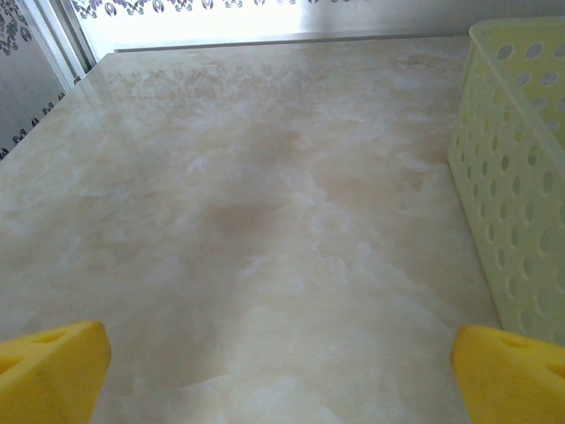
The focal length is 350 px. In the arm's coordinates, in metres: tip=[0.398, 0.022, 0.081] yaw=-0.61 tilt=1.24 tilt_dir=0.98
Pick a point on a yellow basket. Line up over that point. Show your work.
Yellow basket: at (507, 147)
Where the gripper would land: (287, 414)
Offset right in the image ≈ 0.097 m
Offset up in the image ≈ 0.083 m
Image right, in the arm's axes = (cos(yaw), sin(yaw)) = (cos(-0.61), sin(-0.61)) = (0.820, -0.573)
Image up, in the arm's axes = (-sin(yaw), cos(yaw)) = (0.573, 0.820)
Move = offset right * image right + offset up * image up = 0.097 * (0.820, -0.573) + 0.083 * (0.573, 0.820) = (0.127, 0.012) m
Target = tip + move = (0.398, 0.022) + (0.127, 0.012) = (0.525, 0.034) m
Distance to move = sqrt(0.127^2 + 0.012^2) = 0.128 m
Lined up to begin with (within 0.02 m)? 0.128 >= 0.02, so no
